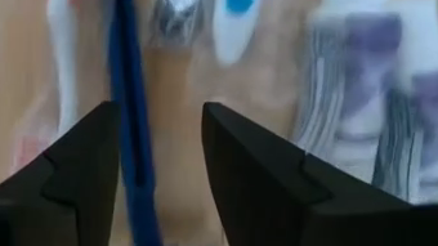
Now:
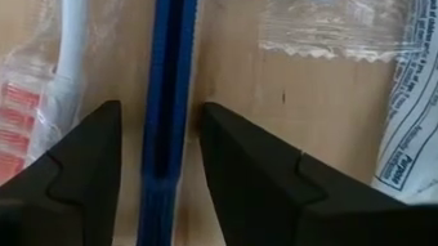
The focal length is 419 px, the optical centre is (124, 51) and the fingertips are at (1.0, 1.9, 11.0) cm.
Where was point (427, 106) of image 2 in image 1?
[315, 141]
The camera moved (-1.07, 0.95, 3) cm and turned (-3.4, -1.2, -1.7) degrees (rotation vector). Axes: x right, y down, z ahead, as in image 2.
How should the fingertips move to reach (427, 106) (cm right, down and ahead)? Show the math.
In image 1: (315, 141)
Lens distortion: small
With the camera's turn undone = (315, 141) rotated by (3.4, 1.2, 1.7) degrees = (321, 122)
Parallax in x = 321 - 427 = -106 px
Pixels from centre = 321 - 124 = 197 px
Depth = (focal length * move right - pixels from centre * move ahead) / parallax = (419 * (-1.07) - 197 * 3) / (-106) = (-448.33 - 591) / (-106) = -1039.33 / (-106) = 9.8 cm
Right of the camera = (x - centre x) * depth / focal length = (427 - 124) * 9.8 / 419 = 7.1 cm
Down from the camera = (y - centre y) * depth / focal length = (106 - 51) * 9.8 / 419 = 1.3 cm
From the fingertips = (right, down, depth) - fingertips = (7.1, 1.3, 9.8) - (1.0, 1.9, 11.0) = (6.1, -0.6, -1.2) cm
Between the fingers? no
